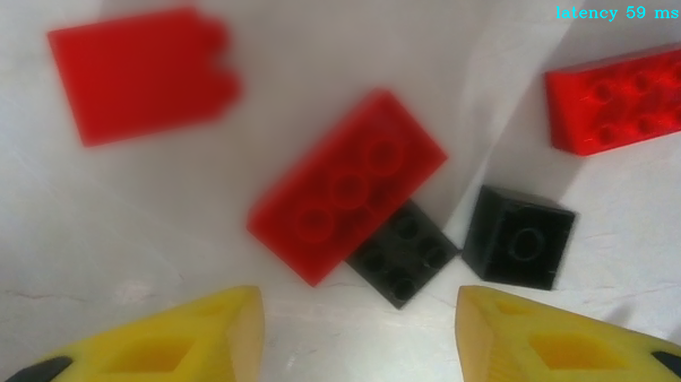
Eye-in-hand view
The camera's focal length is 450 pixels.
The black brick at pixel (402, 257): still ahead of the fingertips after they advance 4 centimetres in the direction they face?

yes

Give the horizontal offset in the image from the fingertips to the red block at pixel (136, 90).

Roughly 6.0 centimetres to the left.

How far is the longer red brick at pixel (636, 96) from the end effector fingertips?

About 13.1 centimetres straight-line.

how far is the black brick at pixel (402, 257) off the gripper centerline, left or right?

1.6 centimetres to the right, approximately.

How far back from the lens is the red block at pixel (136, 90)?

I'd say 11.9 centimetres.

